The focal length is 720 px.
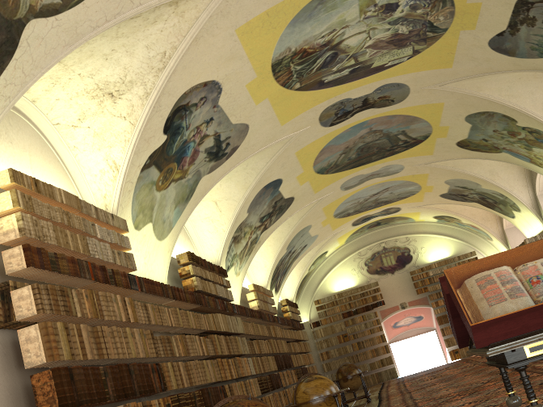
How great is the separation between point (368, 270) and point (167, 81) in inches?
1045

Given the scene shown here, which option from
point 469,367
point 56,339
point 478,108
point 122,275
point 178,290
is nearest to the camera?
point 56,339

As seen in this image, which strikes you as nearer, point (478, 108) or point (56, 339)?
point (56, 339)

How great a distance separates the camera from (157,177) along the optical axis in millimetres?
13880

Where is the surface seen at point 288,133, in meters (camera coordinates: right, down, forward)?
(0.42, -1.75, 18.00)

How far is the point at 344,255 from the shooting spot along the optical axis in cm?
3739

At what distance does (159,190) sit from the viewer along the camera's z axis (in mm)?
14247

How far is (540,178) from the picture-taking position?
26046 millimetres

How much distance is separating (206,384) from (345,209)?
15.6m

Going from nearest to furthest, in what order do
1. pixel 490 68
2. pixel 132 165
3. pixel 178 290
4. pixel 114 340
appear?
pixel 114 340, pixel 132 165, pixel 178 290, pixel 490 68

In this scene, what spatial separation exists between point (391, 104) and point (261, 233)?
22.1 feet

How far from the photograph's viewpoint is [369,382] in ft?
114

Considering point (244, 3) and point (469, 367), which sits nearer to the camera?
point (244, 3)

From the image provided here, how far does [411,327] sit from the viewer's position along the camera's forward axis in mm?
38420

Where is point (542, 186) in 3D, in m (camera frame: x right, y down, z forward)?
(10.02, -0.61, 26.52)

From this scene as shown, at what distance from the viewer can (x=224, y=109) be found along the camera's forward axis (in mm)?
14416

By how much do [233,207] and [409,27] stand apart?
737 centimetres

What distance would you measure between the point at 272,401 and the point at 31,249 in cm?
1324

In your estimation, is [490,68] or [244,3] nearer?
[244,3]

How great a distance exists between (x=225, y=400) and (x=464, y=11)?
1015cm

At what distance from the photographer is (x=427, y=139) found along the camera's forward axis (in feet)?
74.1

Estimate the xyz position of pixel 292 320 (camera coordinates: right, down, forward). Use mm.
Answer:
(935, 5133, 31160)

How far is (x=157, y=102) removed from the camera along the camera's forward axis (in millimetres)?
12168
